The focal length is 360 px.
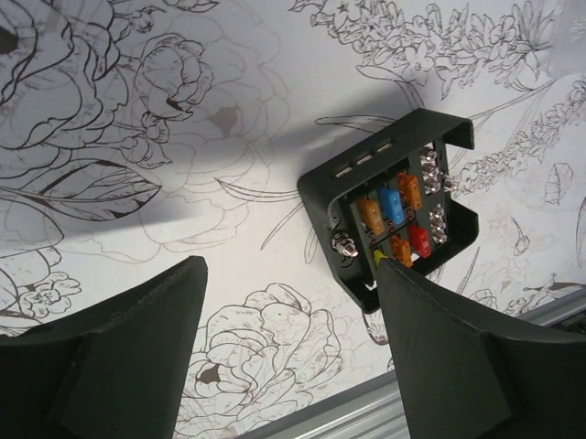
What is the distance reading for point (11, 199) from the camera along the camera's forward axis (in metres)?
0.14

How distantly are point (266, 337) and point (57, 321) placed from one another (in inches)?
6.18

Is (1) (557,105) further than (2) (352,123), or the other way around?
(1) (557,105)

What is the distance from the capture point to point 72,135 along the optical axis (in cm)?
13.4

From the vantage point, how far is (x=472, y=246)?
0.923 ft

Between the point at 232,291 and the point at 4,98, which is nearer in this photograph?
the point at 4,98

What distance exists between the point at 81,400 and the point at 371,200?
0.462 ft

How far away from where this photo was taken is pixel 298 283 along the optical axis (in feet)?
0.72

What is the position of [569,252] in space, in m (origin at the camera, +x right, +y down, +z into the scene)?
(0.283, 0.033, 0.364)

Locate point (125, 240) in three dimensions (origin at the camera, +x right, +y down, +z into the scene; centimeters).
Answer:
(-7.5, 0.9, 16.0)

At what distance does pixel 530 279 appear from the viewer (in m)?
0.35

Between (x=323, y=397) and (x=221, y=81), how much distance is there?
0.25 metres

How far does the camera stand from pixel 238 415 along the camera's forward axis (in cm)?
24.8

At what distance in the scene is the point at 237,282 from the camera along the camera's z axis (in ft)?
0.65

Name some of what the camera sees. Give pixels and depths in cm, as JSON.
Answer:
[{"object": "fuse box", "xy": [389, 210], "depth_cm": 17.9}]

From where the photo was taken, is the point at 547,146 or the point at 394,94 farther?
the point at 547,146

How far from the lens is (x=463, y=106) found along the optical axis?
0.21 metres

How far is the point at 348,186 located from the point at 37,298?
0.15 m
